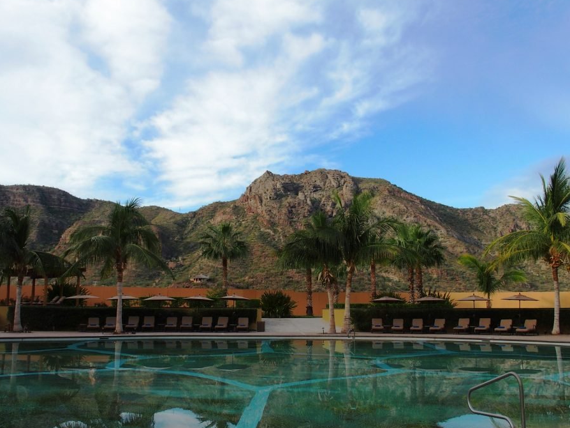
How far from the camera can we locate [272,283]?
54.1m

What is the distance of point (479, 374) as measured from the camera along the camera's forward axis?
12.2 metres

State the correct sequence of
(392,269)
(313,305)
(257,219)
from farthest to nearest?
(257,219) > (392,269) > (313,305)

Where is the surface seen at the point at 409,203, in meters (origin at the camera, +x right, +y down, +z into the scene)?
(19.40, -1.61, 75.26)

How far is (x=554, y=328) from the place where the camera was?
2268cm

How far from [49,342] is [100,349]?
170 inches

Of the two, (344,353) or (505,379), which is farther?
(344,353)

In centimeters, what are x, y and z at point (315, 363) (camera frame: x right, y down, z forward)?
(91, 441, 1417)

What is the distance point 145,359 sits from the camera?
15143 mm

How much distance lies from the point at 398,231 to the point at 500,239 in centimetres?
978

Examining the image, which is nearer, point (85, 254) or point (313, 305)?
point (85, 254)

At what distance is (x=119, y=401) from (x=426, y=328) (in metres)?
19.8

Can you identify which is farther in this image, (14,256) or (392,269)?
(392,269)

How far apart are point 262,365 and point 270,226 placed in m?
55.9

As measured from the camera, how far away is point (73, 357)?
51.7 feet

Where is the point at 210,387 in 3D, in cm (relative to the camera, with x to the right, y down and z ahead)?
(-163, 377, 1050)

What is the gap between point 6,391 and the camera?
9.93 meters

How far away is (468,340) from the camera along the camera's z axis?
21.5 m

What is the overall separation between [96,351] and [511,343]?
653 inches

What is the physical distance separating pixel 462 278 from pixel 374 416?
52.3 meters

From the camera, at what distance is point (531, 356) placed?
637 inches

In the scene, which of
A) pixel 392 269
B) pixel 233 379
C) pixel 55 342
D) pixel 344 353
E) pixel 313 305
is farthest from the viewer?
pixel 392 269

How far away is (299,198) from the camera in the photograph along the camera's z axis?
77.4 m
